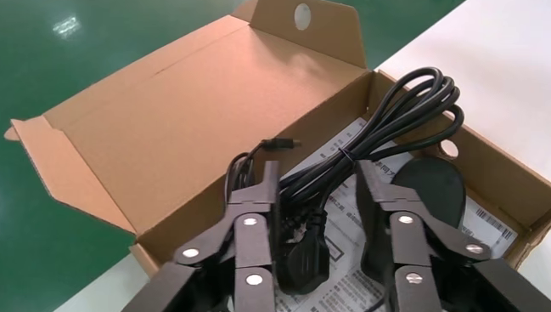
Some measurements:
Give me the range from the camera to the surface at 109,172. [cm] -> 28.8 centimeters
i need the depth for the surface at 222,150
[cm] -> 28.3 centimeters
distance from the surface at 109,172 to the surface at 223,140? [cm] -> 9.0 centimeters
Could you figure out which of the surface at 402,61 and the surface at 354,225 is farther away? -> the surface at 402,61
Let me know the depth of the surface at 317,275. [cm] -> 24.1 centimeters
